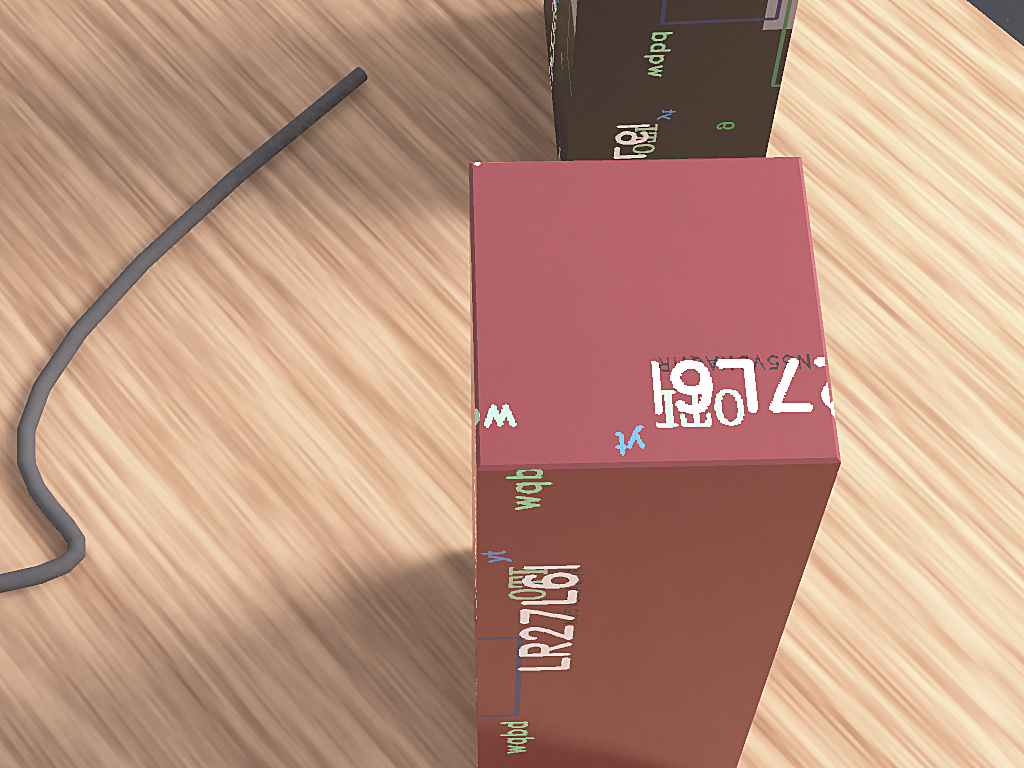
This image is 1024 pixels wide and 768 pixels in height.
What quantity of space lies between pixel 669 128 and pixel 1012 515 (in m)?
0.155

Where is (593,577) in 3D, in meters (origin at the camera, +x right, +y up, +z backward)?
(0.017, -0.041, -0.418)

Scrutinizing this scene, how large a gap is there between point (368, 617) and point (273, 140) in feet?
0.559

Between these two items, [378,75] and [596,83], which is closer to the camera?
[596,83]

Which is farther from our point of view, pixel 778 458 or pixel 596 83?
pixel 596 83

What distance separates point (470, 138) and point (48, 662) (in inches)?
8.67

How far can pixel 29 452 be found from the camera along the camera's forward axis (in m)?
0.582

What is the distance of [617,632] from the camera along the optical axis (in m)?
0.445

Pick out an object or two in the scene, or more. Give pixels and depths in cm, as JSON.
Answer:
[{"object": "box", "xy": [640, 452], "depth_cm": 37.5}]

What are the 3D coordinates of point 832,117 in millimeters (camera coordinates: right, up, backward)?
(107, 89, -655)

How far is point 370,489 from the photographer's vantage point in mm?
583

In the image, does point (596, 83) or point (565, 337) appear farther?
point (596, 83)

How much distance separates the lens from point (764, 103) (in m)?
0.585

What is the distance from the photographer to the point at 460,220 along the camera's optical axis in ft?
2.073

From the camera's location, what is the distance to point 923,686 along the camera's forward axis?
55.4cm

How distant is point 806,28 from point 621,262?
0.304m

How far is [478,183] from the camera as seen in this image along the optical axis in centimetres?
40.7

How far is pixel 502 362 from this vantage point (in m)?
0.385
